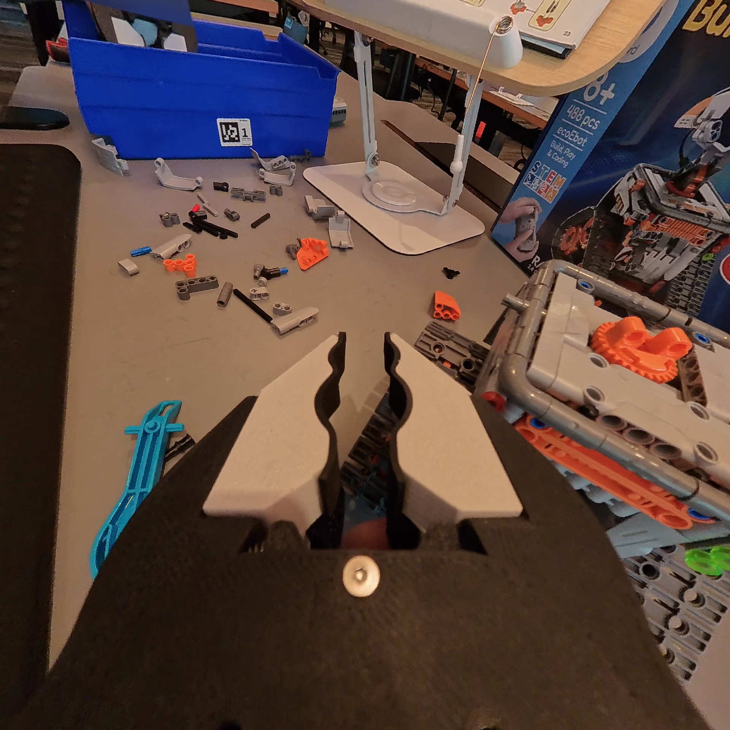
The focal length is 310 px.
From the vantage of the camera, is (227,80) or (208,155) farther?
(208,155)

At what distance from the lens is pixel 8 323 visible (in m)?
0.183

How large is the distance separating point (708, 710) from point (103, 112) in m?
0.642

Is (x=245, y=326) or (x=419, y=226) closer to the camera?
(x=245, y=326)

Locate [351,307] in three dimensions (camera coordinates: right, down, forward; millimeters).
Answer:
(-12, -51, 273)

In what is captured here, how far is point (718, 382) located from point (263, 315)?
25.2cm

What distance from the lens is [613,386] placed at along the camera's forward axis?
0.323 ft

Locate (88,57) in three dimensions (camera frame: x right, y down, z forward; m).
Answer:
(-0.263, -0.293, 0.292)

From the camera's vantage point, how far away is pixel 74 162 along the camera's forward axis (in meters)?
0.324

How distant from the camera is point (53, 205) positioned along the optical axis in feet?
0.864

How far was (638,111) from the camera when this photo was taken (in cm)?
24.5

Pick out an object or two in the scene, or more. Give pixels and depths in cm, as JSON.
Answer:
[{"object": "black mat", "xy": [31, 316], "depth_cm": 19.2}, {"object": "blue bin", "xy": [197, 102], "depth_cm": 35.2}, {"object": "printed toy box", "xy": [632, 158], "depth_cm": 25.3}, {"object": "grey table", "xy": [158, 355], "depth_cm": 21.1}]

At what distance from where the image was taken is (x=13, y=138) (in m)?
0.351

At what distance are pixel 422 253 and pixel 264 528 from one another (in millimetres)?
340

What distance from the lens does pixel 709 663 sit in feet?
0.505

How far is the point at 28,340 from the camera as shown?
18.2cm

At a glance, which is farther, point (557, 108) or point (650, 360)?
point (557, 108)

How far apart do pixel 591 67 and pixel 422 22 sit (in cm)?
13.9
